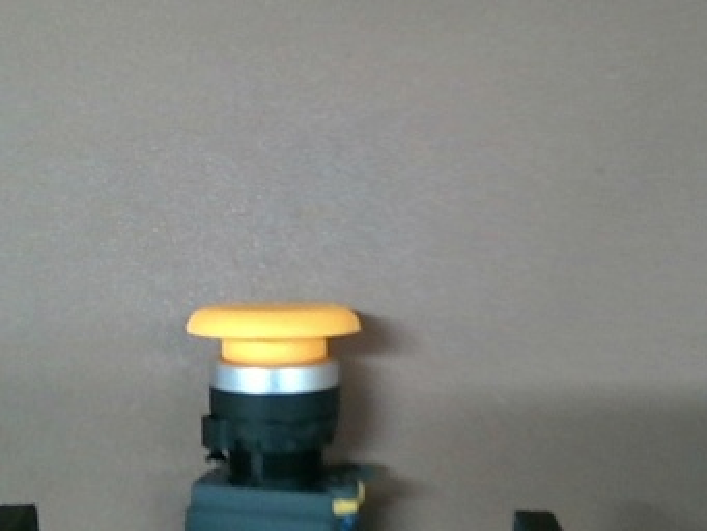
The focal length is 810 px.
Question: What's nearer the camera in this picture, the spot at (133, 386) or the yellow button @ (270, 459)?
Answer: The yellow button @ (270, 459).

Question: How far does the spot at (641, 256) lie from the point of view of this shot? Answer in cm. Roughly is fine. Spell it out.
Answer: Nineteen centimetres.

Question: need distance the yellow button @ (270, 459) to the spot at (374, 380)
Answer in cm. Roughly is fine. Spell it out.
Answer: Four centimetres.

Question: Please report the distance between the lens and the spot at (616, 440). Answer in cm. Roughly is fine. Spell it out.
Answer: Nineteen centimetres.

Question: In this picture, how far from the camera is the spot at (502, 71)? Answer in cm. Roughly is fine. Spell it out.
Answer: Twenty centimetres.

Question: What's the distance from my viewpoint to the spot at (256, 21)? Answer in cm. Roughly is fine. Spell it out.
Answer: Twenty-one centimetres.

